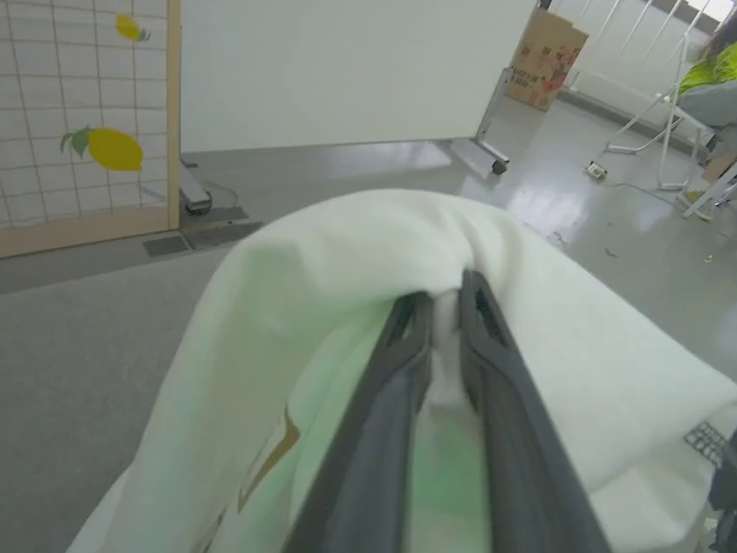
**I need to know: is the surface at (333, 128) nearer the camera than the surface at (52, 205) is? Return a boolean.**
false

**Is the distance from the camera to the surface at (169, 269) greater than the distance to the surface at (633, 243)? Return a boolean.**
false

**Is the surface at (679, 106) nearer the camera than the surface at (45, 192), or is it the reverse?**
The surface at (45, 192) is closest.

